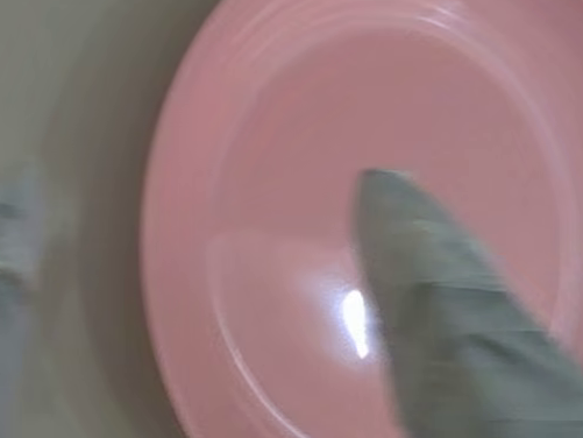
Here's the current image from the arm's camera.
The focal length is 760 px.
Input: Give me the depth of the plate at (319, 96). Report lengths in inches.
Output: about 9.3 in
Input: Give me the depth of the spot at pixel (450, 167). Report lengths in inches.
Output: about 10.4 in
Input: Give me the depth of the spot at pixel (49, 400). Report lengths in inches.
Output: about 7.6 in
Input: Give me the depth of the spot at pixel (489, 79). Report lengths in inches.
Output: about 10.8 in
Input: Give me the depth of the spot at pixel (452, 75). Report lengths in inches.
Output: about 10.5 in
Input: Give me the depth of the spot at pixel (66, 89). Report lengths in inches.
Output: about 7.9 in
